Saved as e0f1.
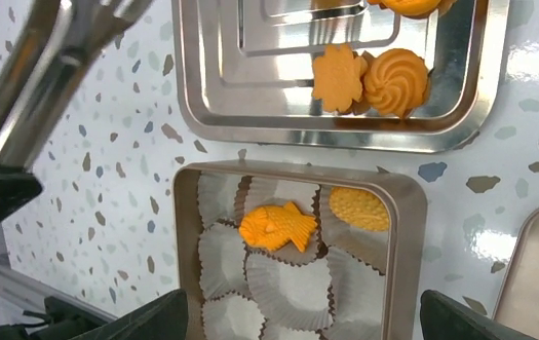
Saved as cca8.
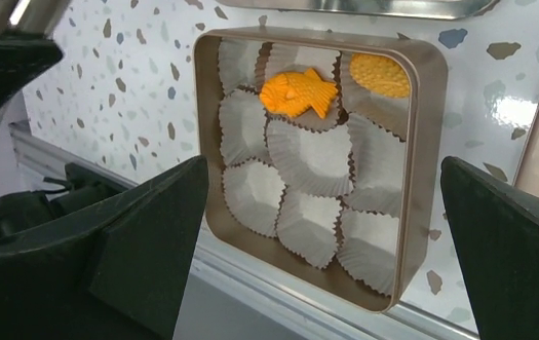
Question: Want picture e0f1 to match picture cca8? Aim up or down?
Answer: down

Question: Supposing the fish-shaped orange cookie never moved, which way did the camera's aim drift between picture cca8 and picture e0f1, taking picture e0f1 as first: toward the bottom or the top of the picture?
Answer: the bottom

